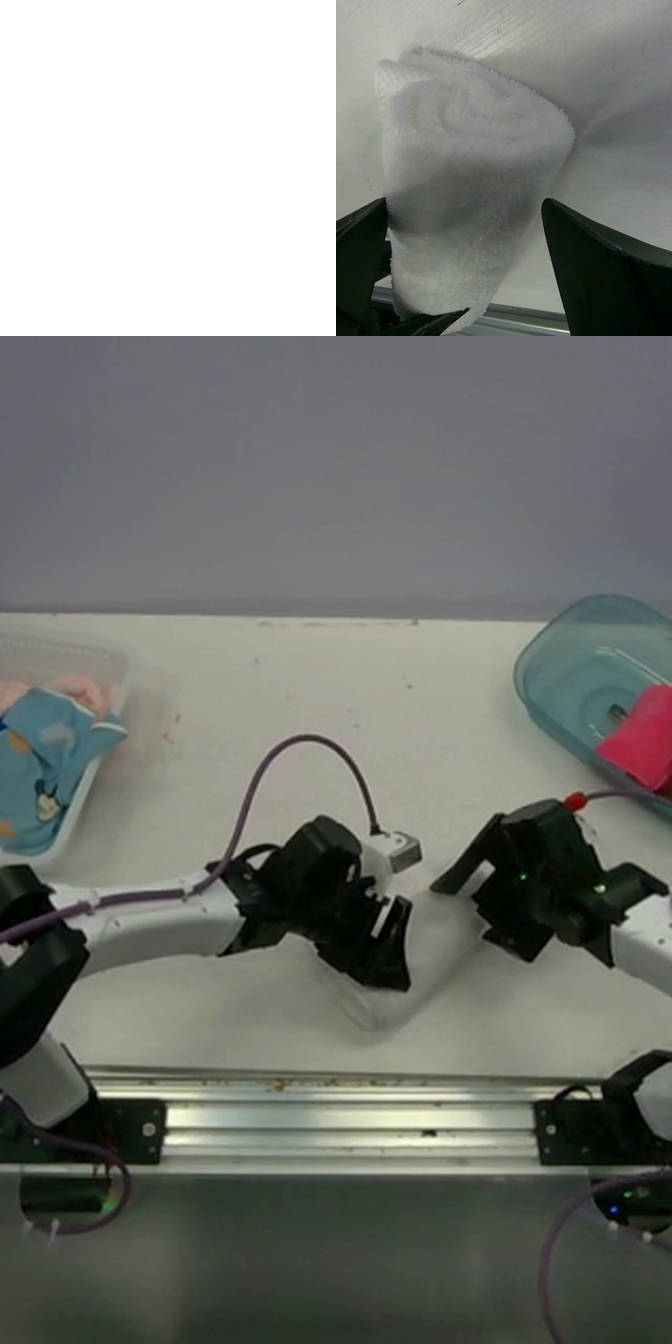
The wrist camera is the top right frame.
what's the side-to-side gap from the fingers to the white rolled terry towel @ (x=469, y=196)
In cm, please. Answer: right: 0.2 centimeters
